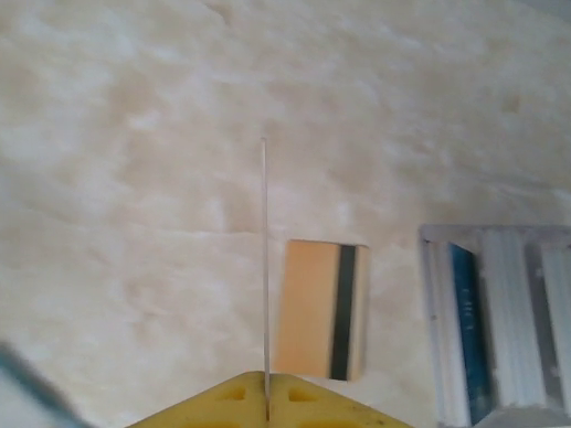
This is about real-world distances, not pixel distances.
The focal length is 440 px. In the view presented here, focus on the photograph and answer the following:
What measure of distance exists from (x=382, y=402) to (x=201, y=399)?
0.220 metres

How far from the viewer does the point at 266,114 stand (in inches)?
12.47

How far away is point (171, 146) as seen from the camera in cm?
31.0

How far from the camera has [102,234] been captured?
0.293 metres

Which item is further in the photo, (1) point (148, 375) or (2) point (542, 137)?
(2) point (542, 137)

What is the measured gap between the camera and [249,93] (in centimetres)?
32.1

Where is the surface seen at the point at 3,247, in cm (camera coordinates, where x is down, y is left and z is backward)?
(2.3, 19.6, -29.1)

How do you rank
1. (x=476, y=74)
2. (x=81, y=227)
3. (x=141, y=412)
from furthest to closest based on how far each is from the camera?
1. (x=476, y=74)
2. (x=81, y=227)
3. (x=141, y=412)

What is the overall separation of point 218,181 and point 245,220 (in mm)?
34

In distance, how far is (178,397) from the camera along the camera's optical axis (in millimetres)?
266

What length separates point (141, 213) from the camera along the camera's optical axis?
29.7 cm

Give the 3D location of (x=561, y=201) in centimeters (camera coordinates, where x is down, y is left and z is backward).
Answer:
(-0.8, -18.7, -30.0)

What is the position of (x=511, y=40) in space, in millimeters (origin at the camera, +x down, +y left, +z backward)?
(-129, -168, -332)

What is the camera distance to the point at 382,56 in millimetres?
329

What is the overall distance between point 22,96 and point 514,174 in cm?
36.1

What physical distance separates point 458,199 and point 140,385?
0.243 metres

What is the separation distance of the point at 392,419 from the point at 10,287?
296 millimetres

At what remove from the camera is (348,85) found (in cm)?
32.3

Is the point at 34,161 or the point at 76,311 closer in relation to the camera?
the point at 76,311

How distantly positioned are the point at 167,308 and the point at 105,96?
165 millimetres

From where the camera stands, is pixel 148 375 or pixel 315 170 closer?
pixel 148 375

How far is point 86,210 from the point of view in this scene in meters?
0.298

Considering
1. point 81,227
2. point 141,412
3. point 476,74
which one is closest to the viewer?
point 141,412
